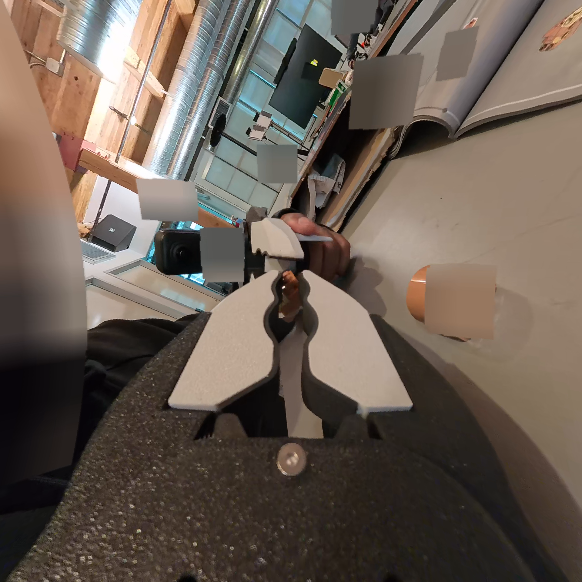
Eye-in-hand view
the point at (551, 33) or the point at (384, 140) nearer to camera the point at (551, 33)
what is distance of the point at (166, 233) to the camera roughly 22.7 cm
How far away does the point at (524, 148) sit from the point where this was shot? roughly 13.9 cm
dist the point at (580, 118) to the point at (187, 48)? roughly 539.2 cm
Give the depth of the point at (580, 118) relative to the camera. roughly 11.8 cm
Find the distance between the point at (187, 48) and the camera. roughly 372.5 cm
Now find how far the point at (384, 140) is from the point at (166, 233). roughly 27.6 cm
